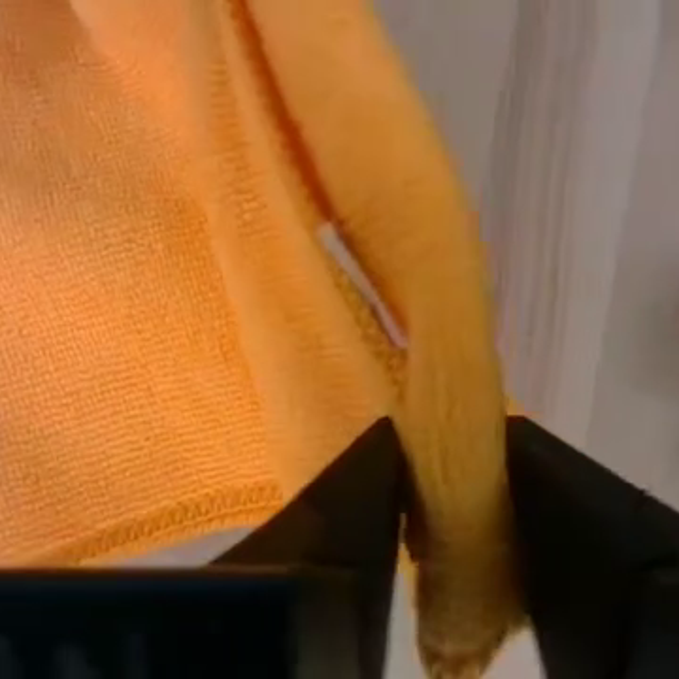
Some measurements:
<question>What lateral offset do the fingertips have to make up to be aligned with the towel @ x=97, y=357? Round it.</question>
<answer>8 centimeters left</answer>
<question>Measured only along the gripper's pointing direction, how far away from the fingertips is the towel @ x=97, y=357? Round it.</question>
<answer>roughly 4 centimeters</answer>
